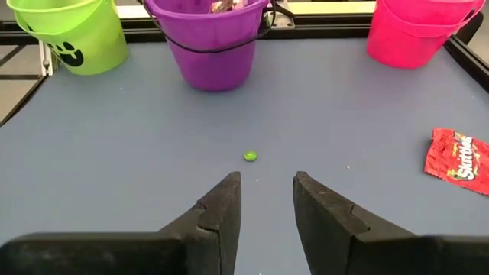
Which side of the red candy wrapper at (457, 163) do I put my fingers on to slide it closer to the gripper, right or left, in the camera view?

right

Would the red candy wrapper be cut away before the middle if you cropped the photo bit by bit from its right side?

yes

